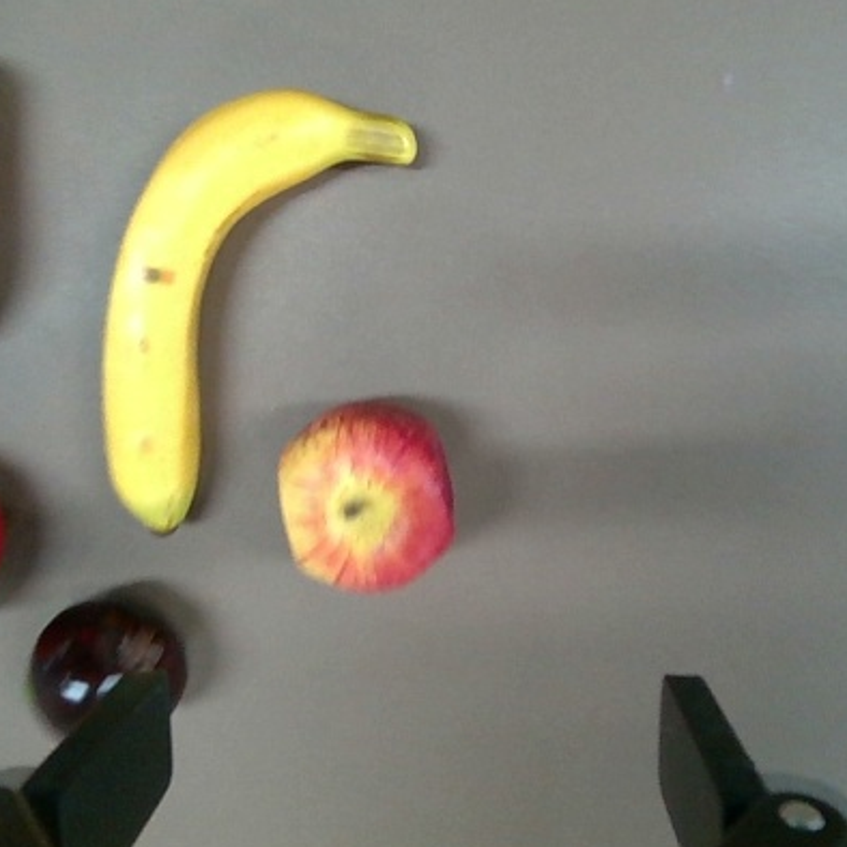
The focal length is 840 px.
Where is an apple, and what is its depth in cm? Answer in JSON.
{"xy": [366, 501], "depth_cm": 29.9}
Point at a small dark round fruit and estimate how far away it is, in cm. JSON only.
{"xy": [99, 641], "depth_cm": 32.4}
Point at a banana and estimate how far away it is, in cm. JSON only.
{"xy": [256, 147], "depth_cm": 30.6}
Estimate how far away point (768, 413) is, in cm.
36.0
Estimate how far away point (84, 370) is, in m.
0.35
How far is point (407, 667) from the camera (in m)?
0.38
